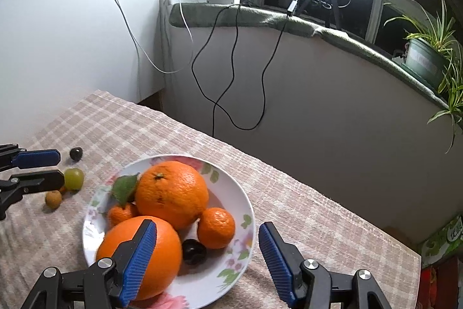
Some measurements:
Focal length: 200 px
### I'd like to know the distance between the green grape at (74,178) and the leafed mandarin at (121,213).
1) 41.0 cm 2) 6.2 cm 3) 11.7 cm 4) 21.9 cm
3

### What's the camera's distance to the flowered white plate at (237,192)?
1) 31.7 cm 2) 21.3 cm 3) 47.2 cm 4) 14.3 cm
2

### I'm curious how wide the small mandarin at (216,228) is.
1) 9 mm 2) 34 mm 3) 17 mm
2

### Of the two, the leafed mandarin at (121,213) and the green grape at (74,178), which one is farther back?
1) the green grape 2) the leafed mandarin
1

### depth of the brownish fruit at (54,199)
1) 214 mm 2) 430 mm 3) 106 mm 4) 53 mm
1

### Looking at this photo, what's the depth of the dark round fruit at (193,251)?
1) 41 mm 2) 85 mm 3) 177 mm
3

